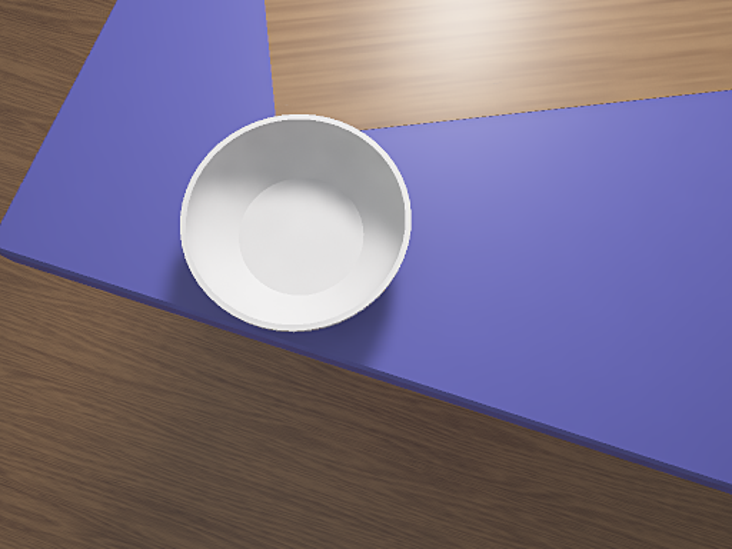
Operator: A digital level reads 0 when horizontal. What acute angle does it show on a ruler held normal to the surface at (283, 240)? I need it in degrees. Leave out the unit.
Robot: 90
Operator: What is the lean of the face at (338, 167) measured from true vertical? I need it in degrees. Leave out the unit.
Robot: 55
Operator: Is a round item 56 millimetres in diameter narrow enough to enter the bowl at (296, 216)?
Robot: Yes.
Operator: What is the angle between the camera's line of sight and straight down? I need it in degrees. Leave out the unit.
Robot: 16
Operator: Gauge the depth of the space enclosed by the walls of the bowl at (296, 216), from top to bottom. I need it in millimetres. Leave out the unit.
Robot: 27
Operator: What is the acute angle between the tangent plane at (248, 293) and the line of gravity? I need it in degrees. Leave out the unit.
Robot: 53
